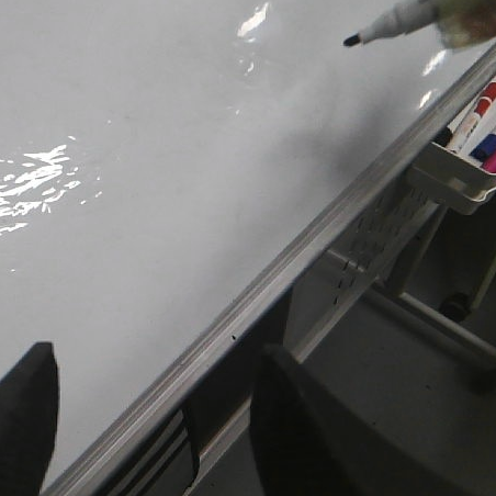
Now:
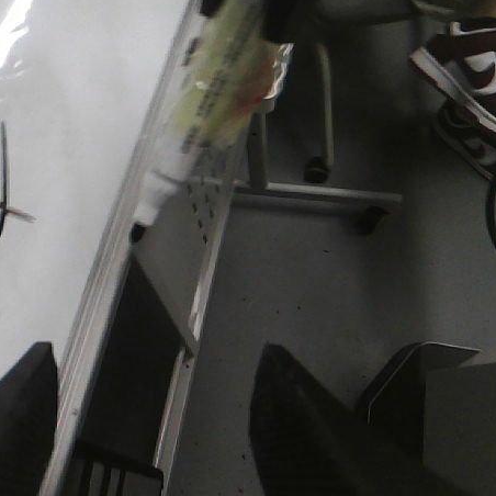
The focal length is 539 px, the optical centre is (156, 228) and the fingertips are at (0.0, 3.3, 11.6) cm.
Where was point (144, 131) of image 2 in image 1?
[383, 158]
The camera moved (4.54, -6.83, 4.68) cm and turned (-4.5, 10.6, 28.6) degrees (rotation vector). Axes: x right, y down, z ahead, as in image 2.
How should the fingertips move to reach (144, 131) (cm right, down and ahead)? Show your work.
Same point in image 1: (383, 158)
Lens distortion: small
Without the rotation = (383, 158) rotated by (4.5, -10.6, -28.6) degrees = (212, 47)
Shift in y = 47 − 131 = -84 px
Pixels from centre = 47 − 228 = -181 px
Depth = (focal length × move down − pixels from centre × move ahead) / shift = (539 × (-6.83) − (-181) × 4.68) / (-84) = (-3681.37 − (-847.08)) / (-84) = -2834.29 / (-84) = 33.7 cm
Right of the camera = (x − centre x) × depth / focal length = (144 − 156) × 33.7 / 539 = -0.8 cm
Down from the camera = (y − centre y) × depth / focal length = (131 − 228) × 33.7 / 539 = -6.1 cm
From the fingertips = (right, down, depth) − fingertips = (-0.8, -6.1, 33.7) − (0.0, 3.3, 11.6) = (-0.8, -9.4, 22.1) cm
Would closing now pinch that exact spot? no
